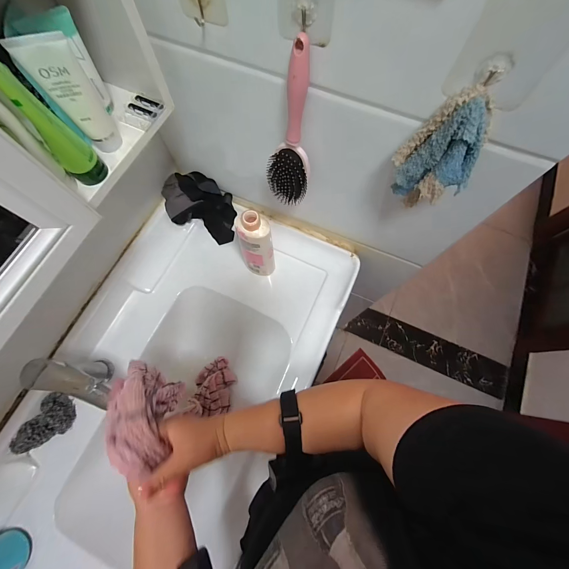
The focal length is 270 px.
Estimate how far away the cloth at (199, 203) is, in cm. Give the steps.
Edge pixels: (163, 186), (234, 220)
Real span ≈ 17.9 cm
Span in pixels = sqrt((234 - 163)^2 + (220 - 186)^2) = 79 px
Distance from the camera = focal length * real span / span in pixels = 270 * 17.9 / 79 = 61.2 cm
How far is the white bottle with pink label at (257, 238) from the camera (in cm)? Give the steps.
Edge pixels: (248, 209), (262, 276)
Real span ≈ 13.4 cm
Span in pixels = sqrt((262 - 248)^2 + (276 - 209)^2) = 68 px
Distance from the camera = focal length * real span / span in pixels = 270 * 13.4 / 68 = 53.2 cm
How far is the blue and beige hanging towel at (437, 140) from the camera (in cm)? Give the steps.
Edge pixels: (489, 96), (393, 192)
Real span ≈ 16.0 cm
Span in pixels = sqrt((489 - 393)^2 + (192 - 96)^2) = 136 px
Distance from the camera = focal length * real span / span in pixels = 270 * 16.0 / 136 = 31.8 cm
